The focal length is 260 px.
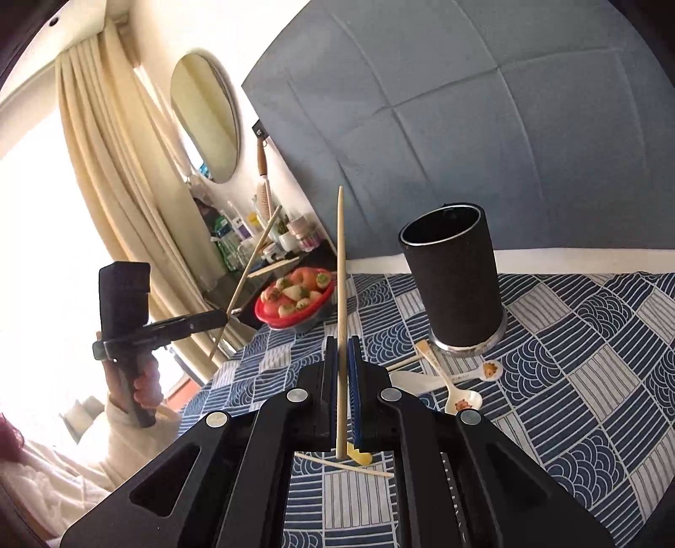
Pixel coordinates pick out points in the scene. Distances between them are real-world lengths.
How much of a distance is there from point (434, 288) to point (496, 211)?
0.773ft

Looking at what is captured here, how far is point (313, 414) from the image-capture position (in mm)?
73

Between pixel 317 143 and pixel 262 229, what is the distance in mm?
462

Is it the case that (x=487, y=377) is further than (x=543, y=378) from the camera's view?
Yes

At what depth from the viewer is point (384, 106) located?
38.9 centimetres

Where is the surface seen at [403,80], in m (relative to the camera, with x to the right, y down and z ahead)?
(0.113, -0.338, 0.331)

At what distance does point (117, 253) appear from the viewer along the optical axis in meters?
0.832

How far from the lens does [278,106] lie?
0.543 m

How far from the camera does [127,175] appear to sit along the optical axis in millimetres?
788

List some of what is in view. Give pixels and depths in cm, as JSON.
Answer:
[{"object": "matte holder", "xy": [455, 282], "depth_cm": 26.2}]

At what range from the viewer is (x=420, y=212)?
0.500 m

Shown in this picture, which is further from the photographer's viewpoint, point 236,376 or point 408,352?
point 236,376

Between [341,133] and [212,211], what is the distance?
0.930 meters

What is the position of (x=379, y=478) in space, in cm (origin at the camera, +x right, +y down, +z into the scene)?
(4.4, 20.2, 20.6)

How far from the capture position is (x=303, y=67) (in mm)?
421

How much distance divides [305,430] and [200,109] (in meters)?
1.114

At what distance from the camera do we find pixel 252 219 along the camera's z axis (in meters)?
0.905

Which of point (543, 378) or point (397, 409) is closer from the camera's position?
point (397, 409)
